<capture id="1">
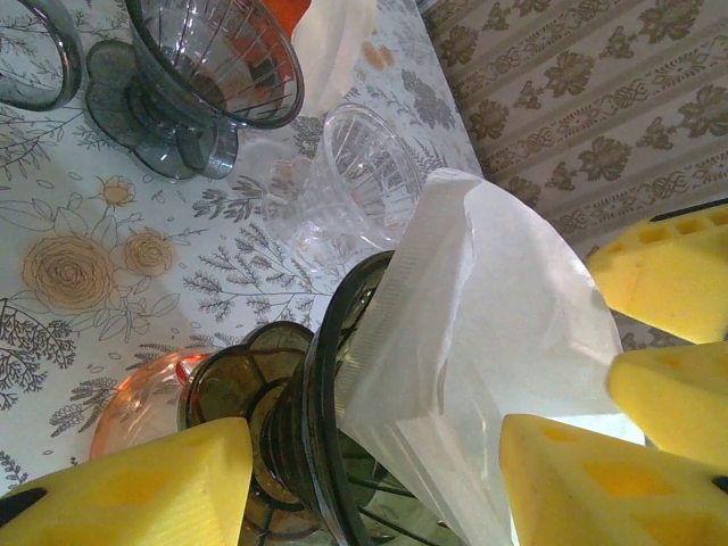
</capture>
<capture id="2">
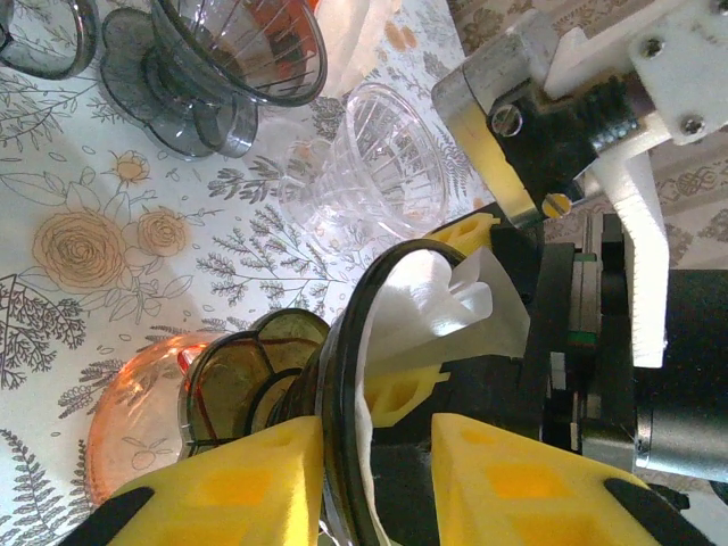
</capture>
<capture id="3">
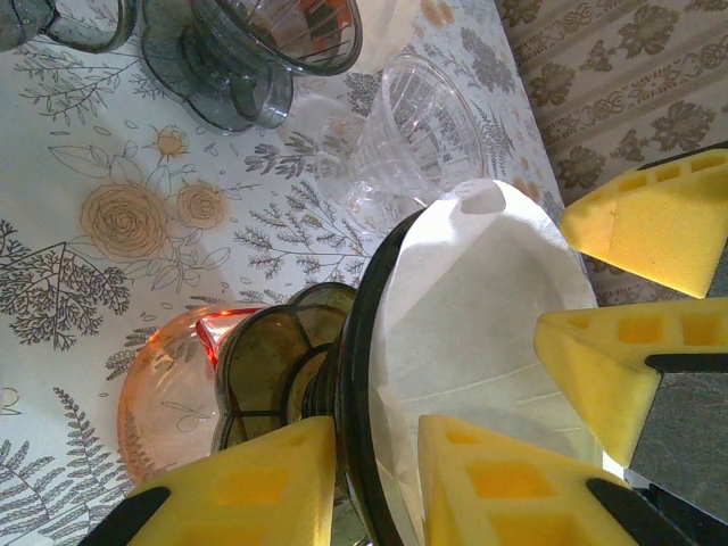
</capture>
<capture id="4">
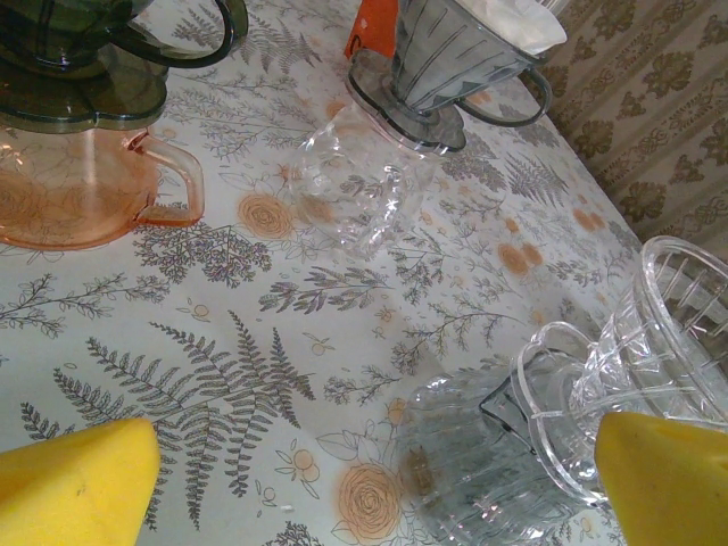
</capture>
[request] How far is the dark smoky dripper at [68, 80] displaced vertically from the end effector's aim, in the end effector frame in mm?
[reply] Up by 65 mm.
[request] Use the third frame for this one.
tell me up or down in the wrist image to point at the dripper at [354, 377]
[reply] Up.
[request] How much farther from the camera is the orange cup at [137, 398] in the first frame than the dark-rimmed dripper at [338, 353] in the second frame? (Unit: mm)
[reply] 131 mm.
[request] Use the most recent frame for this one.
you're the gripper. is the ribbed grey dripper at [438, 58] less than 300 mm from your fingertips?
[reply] Yep.
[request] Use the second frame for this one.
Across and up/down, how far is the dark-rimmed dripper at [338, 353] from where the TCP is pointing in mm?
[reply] Left by 8 mm and up by 17 mm.
